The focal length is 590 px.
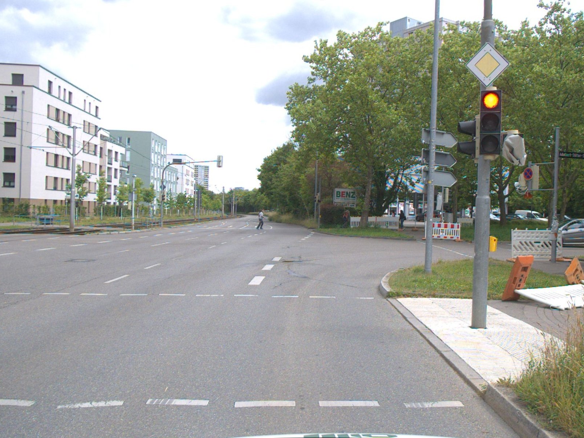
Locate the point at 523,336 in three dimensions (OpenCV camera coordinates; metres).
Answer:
(2.91, 1.41, 7.31)

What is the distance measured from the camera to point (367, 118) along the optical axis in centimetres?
4646

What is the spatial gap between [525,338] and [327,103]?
3993cm

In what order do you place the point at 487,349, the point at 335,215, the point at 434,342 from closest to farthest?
1. the point at 487,349
2. the point at 434,342
3. the point at 335,215

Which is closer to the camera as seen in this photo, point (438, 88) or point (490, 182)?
point (438, 88)

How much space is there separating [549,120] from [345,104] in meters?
13.7

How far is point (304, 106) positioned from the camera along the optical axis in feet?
139

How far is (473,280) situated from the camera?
41.6ft

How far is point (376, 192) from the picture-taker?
53.2 metres

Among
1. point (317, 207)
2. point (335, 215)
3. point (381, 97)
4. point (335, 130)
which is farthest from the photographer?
point (317, 207)

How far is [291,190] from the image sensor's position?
239 ft

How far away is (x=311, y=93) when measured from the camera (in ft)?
146

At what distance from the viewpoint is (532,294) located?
10.3 metres

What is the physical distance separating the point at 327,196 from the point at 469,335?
5226cm

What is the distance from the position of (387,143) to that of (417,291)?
30074 mm

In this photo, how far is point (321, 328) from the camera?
8.06 metres

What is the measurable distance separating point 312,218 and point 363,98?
20056 millimetres

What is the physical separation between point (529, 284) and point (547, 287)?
0.54 metres

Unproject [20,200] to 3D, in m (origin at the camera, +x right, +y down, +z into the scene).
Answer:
(-32.19, -2.11, 71.56)

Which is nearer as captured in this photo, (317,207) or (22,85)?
(317,207)

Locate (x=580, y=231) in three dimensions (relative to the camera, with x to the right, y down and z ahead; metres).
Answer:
(16.20, 0.70, 32.35)

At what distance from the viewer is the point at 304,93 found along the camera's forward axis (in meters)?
43.8
